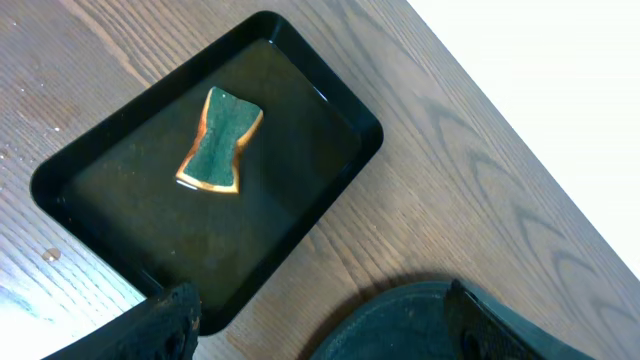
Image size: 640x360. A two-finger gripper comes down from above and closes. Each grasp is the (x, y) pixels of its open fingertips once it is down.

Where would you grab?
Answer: [[184, 134], [251, 158]]

